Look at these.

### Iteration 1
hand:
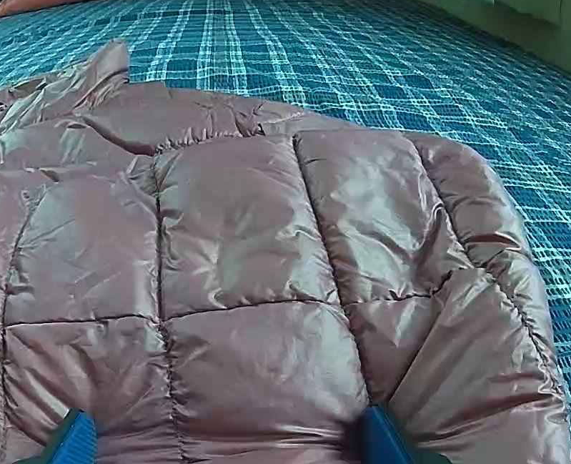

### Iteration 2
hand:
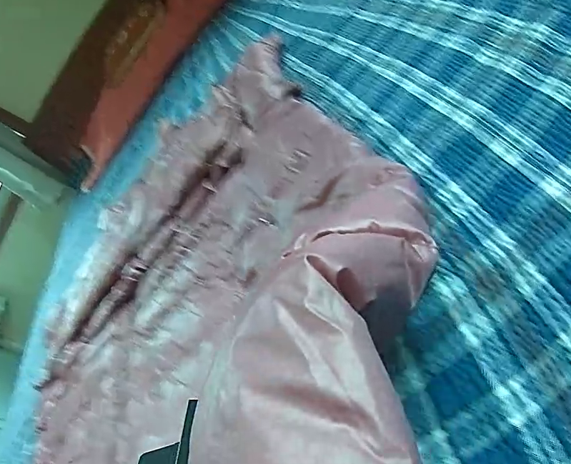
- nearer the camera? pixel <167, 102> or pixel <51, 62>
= pixel <167, 102>
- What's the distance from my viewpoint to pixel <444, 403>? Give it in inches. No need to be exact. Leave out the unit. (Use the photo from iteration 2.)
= 6
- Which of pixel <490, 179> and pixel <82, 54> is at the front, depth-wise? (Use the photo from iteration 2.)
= pixel <490, 179>
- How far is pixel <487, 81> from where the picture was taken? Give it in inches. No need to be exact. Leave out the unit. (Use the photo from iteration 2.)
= 9
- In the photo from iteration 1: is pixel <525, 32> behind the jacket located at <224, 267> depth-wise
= yes
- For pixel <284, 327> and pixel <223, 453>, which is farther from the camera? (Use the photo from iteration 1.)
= pixel <284, 327>
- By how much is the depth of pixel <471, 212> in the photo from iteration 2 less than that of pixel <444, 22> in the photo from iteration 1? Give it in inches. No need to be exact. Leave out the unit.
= 25
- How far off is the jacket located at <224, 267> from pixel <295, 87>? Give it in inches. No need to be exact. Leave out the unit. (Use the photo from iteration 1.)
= 10
